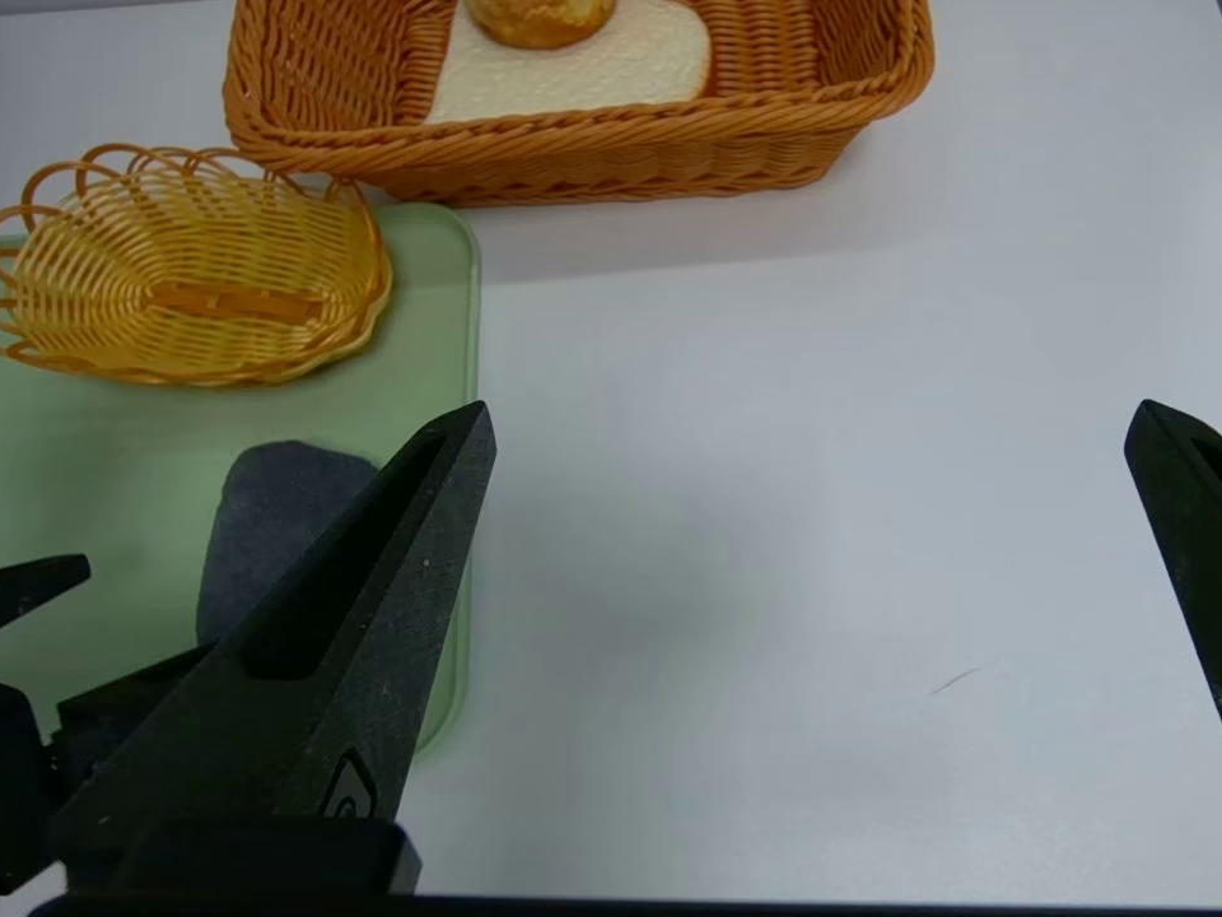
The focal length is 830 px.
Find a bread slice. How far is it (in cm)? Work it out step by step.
Pixel: (642, 61)
Opposite edges: (443, 63), (709, 47)
Size in the image = sqrt((709 - 443)^2 + (63 - 47)^2) = 266 px
Physical size: about 12.8 cm
Distance from the camera = focal length * physical size / size in the image = 830 * 12.8 / 266 = 39.9 cm
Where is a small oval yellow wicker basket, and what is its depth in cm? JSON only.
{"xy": [200, 275], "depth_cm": 39.2}
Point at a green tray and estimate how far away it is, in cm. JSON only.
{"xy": [70, 466], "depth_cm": 37.8}
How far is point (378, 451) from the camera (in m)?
0.376
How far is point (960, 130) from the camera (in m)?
0.433
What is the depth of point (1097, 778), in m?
0.320
